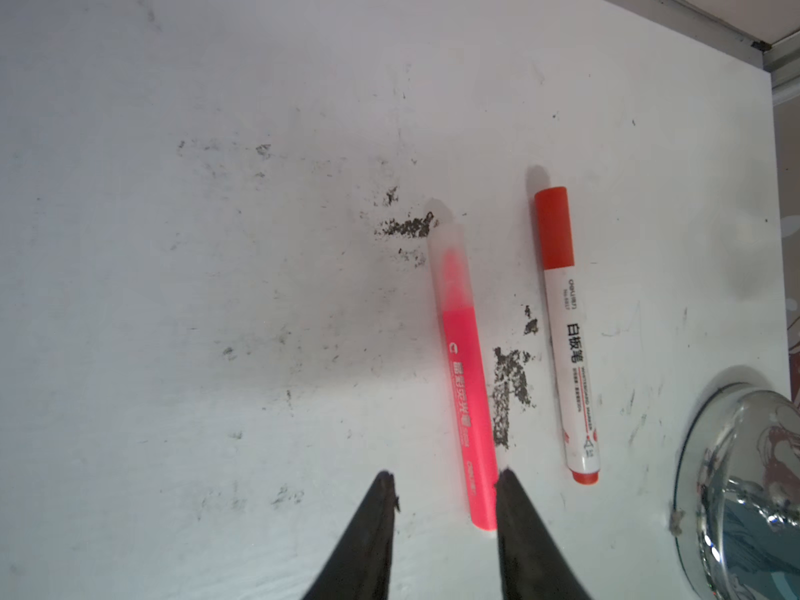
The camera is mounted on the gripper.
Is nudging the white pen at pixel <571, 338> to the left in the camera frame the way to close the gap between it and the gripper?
Yes
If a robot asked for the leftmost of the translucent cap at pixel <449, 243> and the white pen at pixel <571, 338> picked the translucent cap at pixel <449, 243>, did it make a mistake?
No
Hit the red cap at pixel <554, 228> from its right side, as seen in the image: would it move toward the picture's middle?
Yes
